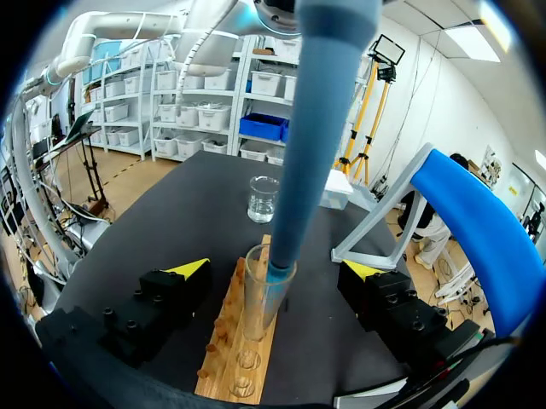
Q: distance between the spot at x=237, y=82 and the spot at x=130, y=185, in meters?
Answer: 1.598 meters
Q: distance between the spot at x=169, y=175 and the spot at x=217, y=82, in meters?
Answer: 1.541 meters
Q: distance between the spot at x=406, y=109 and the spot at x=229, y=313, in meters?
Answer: 2.684 meters
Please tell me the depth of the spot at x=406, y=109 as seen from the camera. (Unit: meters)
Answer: 1.697 meters
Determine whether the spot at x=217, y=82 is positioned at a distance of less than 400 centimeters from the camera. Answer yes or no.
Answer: yes
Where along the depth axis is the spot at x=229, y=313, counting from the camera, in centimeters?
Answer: 20.2 centimeters
